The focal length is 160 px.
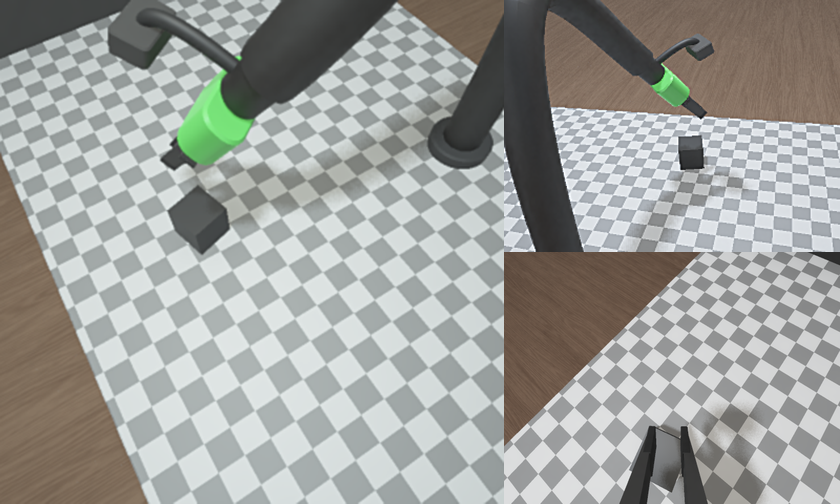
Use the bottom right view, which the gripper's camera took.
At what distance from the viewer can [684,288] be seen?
13.72 inches

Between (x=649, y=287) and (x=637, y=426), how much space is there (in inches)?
50.65

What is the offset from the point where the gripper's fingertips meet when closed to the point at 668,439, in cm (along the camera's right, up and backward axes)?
(-0.1, -2.9, -7.2)

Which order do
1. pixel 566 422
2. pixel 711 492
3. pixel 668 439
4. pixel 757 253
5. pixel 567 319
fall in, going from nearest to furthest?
1. pixel 668 439
2. pixel 711 492
3. pixel 566 422
4. pixel 757 253
5. pixel 567 319

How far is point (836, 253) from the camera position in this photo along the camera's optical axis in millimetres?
340

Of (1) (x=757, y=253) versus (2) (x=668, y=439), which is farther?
(1) (x=757, y=253)

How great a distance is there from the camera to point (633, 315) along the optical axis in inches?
47.24

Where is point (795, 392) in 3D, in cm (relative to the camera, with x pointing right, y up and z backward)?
(20.3, -2.4, -26.8)

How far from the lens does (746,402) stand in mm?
266

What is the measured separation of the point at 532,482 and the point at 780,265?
0.61 metres

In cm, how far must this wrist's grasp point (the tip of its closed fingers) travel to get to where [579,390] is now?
22.4

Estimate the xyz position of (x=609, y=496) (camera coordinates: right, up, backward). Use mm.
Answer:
(-88, -168, -232)

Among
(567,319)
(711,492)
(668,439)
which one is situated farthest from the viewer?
(567,319)

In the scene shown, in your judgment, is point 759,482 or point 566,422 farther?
point 566,422

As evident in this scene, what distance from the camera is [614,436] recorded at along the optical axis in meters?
0.26

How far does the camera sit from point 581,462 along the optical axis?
248 millimetres

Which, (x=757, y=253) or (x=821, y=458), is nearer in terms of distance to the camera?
(x=821, y=458)

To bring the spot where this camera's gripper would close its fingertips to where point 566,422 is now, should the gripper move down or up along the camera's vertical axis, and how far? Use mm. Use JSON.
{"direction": "down", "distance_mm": 27}

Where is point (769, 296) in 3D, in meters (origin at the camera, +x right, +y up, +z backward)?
(0.198, 0.166, -0.333)

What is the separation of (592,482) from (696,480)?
22.5 cm

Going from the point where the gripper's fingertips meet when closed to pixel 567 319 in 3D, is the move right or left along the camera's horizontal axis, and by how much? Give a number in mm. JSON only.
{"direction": "left", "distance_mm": 774}

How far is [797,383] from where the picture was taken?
273 mm

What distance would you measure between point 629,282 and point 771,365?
136.5cm

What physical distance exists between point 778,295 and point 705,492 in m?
0.39

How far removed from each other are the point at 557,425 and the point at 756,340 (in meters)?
0.37

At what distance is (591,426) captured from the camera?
0.27 m

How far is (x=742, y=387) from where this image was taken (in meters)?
0.27
